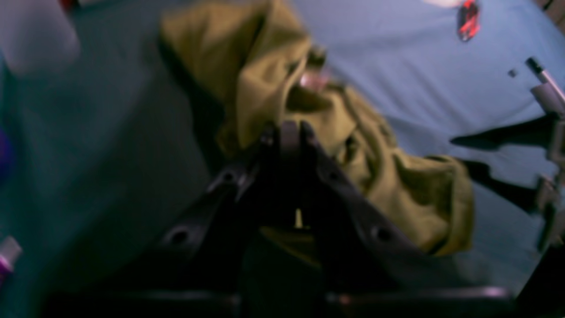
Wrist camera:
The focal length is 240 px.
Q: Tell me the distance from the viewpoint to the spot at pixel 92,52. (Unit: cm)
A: 27.0
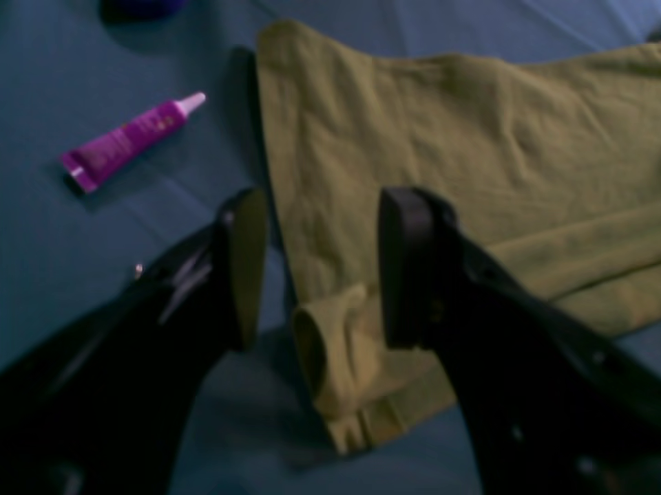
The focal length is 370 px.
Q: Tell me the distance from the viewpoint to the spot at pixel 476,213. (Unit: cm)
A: 26.4
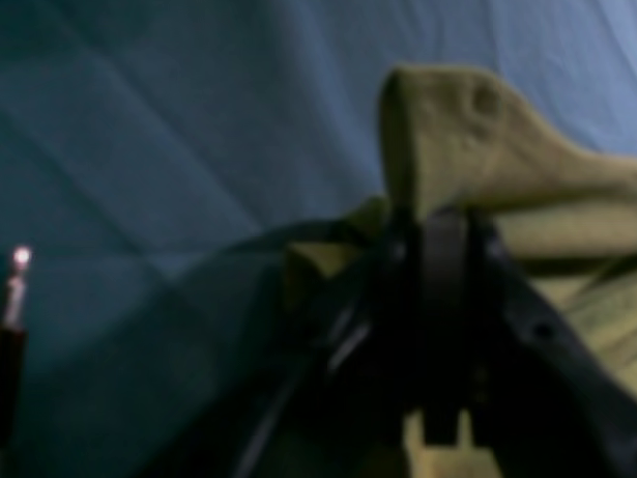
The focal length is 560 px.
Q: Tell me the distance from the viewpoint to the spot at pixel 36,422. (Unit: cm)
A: 13.1
